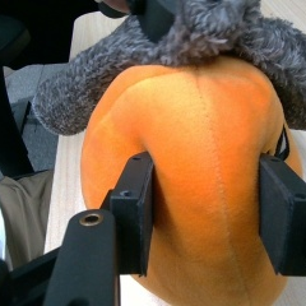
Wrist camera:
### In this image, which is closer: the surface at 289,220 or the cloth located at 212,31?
The surface at 289,220.

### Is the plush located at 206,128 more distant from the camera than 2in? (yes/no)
Yes.

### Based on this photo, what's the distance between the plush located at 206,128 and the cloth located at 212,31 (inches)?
1.5in.

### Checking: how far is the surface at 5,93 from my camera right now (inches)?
16.9in.

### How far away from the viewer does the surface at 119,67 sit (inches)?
5.3in.

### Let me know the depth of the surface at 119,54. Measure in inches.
4.8in.

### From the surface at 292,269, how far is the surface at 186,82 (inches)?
2.5in.

